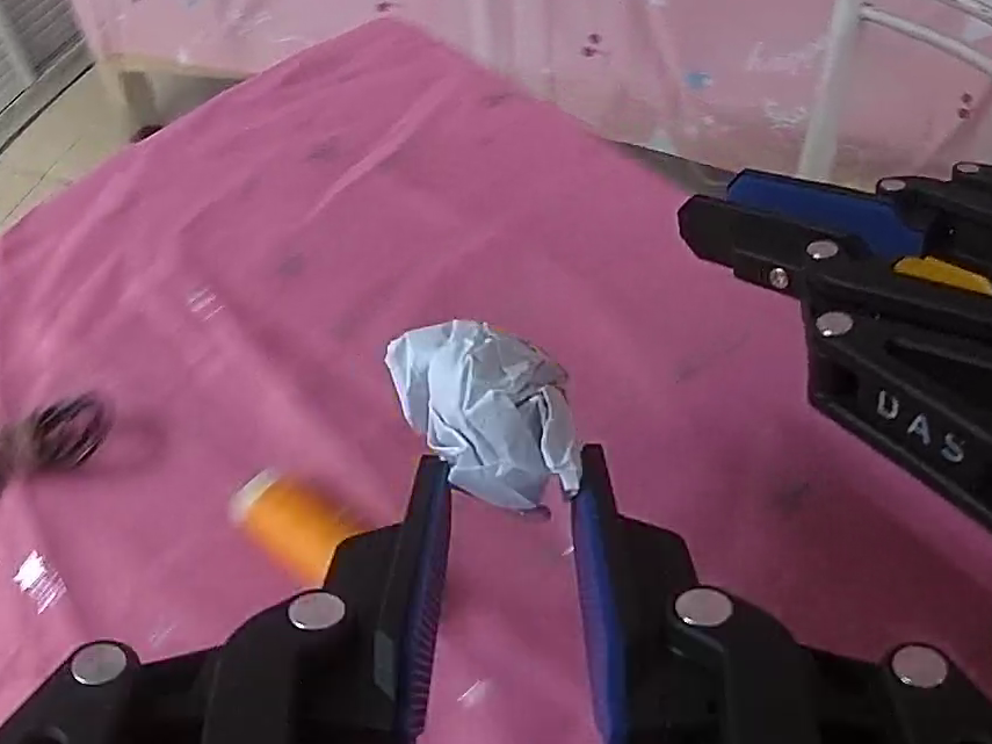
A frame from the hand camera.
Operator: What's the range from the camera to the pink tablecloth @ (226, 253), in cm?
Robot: The camera is 25.4 cm from the pink tablecloth @ (226, 253).
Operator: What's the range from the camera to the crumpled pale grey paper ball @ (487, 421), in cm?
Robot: The camera is 10.7 cm from the crumpled pale grey paper ball @ (487, 421).
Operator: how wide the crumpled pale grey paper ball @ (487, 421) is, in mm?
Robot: Best guess: 24 mm.
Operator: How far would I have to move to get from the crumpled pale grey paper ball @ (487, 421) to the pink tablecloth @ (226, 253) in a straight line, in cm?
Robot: 18.3 cm or so.
